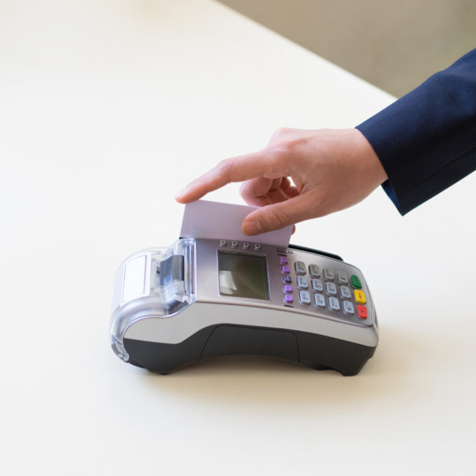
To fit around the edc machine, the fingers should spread 8.2 cm.
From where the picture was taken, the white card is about 78.5 cm away.
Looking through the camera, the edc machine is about 73.6 cm away.
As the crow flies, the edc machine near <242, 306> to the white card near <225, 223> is 8.0 cm.
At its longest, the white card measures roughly 8.2 cm.
